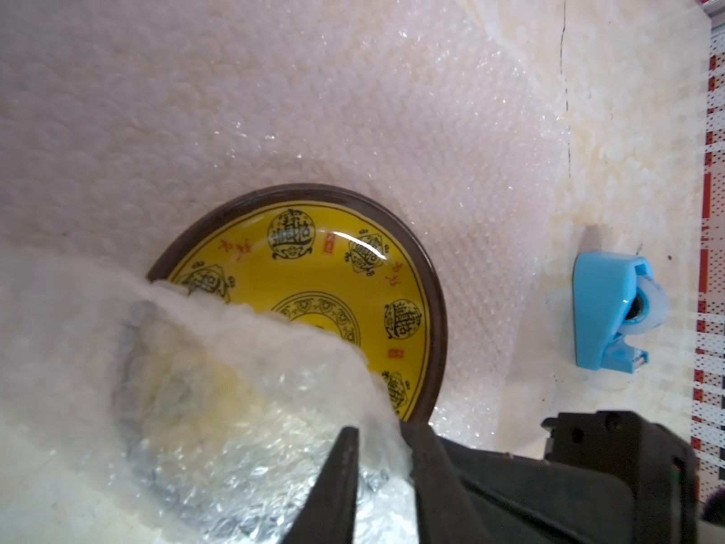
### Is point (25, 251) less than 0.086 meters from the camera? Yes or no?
no

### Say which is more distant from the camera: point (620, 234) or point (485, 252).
point (620, 234)

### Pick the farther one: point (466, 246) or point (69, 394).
point (466, 246)

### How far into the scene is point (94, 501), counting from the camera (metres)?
0.123

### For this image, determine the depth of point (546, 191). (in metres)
0.246

